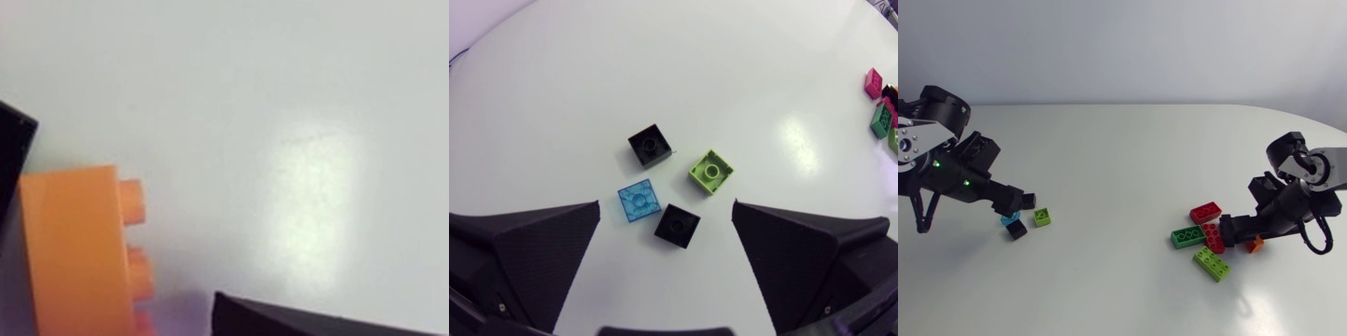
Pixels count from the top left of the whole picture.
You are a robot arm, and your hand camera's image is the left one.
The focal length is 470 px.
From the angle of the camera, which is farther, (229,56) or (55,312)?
(229,56)

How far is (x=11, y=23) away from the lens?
11.3 centimetres

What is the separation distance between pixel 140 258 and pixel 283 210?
49mm

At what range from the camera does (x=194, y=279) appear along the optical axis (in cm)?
12.0

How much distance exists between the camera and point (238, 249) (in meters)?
0.124

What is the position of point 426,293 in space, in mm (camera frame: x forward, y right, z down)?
(138, 66, 38)

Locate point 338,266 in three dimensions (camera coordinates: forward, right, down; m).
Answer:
(0.130, 0.033, 0.027)

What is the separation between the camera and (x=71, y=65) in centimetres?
11.6

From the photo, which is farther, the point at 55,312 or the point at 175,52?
the point at 175,52

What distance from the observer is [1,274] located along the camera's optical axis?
10.9 cm

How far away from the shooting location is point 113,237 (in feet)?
0.283

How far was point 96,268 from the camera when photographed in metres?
0.085

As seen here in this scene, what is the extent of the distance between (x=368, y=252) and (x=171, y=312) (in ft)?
0.194

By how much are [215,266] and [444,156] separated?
0.268ft

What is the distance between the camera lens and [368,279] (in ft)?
0.435

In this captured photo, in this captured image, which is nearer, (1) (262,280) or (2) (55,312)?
(2) (55,312)

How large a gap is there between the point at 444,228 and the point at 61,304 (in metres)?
0.117
